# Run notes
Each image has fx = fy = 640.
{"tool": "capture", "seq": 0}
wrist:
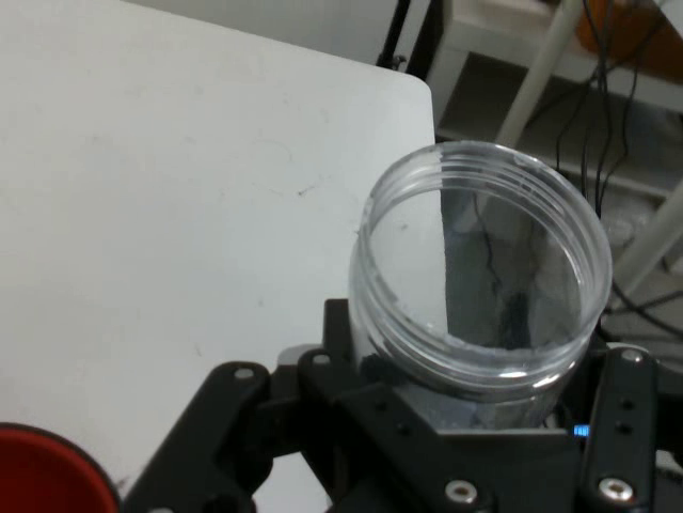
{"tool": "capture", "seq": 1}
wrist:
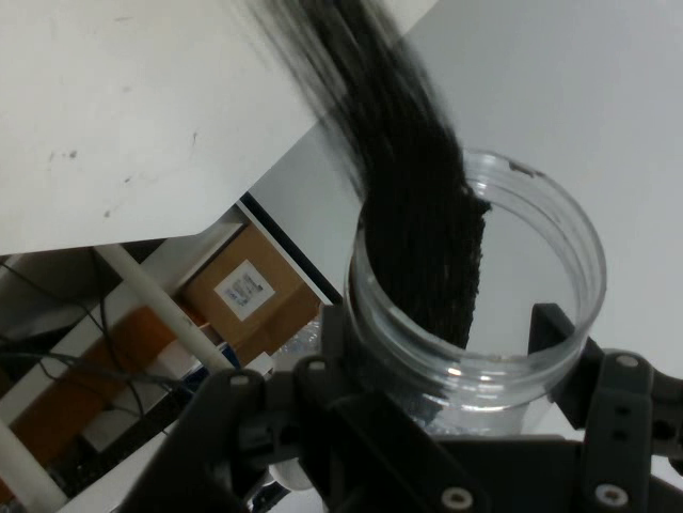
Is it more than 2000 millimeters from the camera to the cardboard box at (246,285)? No
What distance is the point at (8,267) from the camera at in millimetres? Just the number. 1280
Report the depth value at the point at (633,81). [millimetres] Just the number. 1018
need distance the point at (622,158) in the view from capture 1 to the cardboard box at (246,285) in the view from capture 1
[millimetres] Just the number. 771
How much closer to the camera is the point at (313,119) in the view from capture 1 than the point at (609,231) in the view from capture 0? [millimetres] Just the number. 734
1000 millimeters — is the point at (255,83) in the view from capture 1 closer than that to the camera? Yes
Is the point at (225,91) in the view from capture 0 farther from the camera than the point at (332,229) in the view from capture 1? No
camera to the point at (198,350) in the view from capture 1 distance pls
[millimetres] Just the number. 1185
